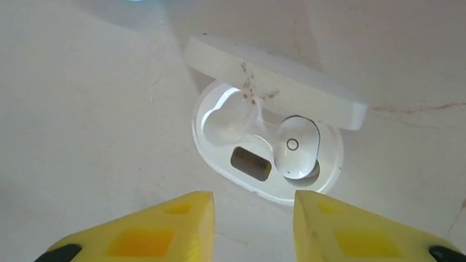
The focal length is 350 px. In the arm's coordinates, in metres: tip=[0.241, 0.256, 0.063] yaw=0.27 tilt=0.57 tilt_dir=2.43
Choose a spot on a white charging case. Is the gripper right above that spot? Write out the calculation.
White charging case: pixel (224, 168)
Spot straight below the gripper: (284, 178)
Offset right in the image ≈ -0.023 m
Offset up in the image ≈ 0.001 m
Image right, in the arm's axes = (cos(yaw), sin(yaw)) = (cos(0.27), sin(0.27)) = (0.964, 0.267)
Image up, in the arm's axes = (-sin(yaw), cos(yaw)) = (-0.267, 0.964)
Move = offset right × image right + offset up × image up = -0.023 × (0.964, 0.267) + 0.001 × (-0.267, 0.964) = (-0.022, -0.005) m
New position = tip + move = (0.241, 0.256) + (-0.022, -0.005) = (0.219, 0.251) m
Distance to move = √((-0.022)² + (-0.005)²) = 0.023 m
Lined up (within 0.02 m)? 0.023 ≥ 0.02, so no
